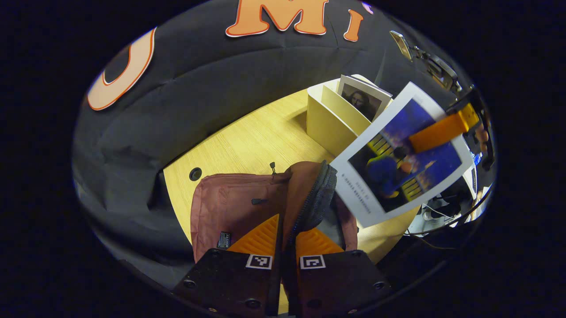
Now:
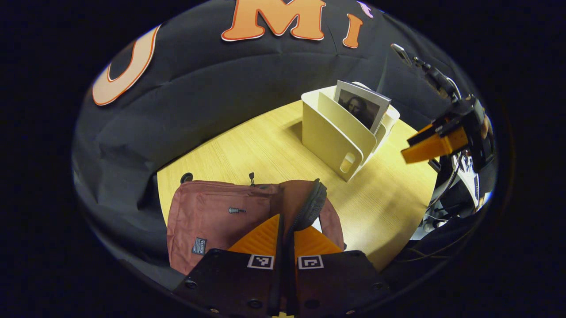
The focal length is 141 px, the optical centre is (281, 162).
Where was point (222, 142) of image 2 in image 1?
[228, 135]
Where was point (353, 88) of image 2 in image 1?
[356, 82]
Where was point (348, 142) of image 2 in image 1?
[353, 134]
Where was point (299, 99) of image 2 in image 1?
[302, 91]
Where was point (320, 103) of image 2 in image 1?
[325, 97]
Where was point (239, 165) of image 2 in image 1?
[247, 157]
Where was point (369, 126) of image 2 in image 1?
[372, 119]
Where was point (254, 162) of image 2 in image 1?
[261, 153]
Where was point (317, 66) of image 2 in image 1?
[318, 58]
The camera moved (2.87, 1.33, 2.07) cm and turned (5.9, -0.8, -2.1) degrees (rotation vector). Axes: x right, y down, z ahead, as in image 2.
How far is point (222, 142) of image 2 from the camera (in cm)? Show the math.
Match in image 1: (228, 135)
Lens distortion: too large to triangulate
Depth: about 49.0 cm
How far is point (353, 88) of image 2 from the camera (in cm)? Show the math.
Match in image 1: (356, 82)
Lens distortion: too large to triangulate
Depth: about 29.7 cm
